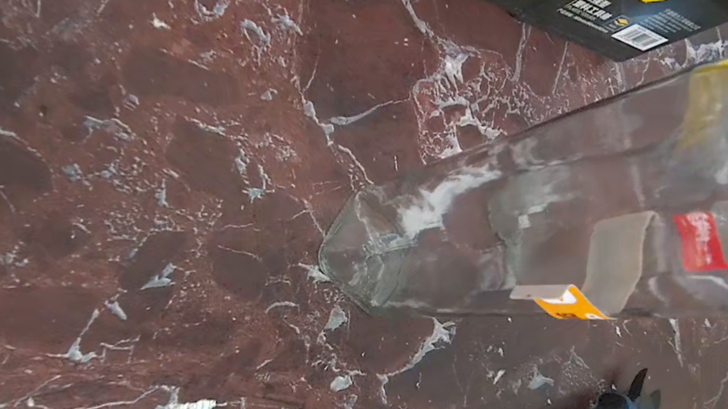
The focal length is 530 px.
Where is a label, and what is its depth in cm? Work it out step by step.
Position in the image: (699, 225)
Edge pixels: (693, 211), (707, 270)
Size in the image = √((707 - 693)² + (270 - 211)²) = 61 px
True size ≈ 1.6 cm
Depth = focal length · true size / size in the image = 530 · 1.6 / 61 = 13.9 cm
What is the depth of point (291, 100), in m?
0.283
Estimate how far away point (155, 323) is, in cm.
23.7
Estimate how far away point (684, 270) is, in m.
0.146
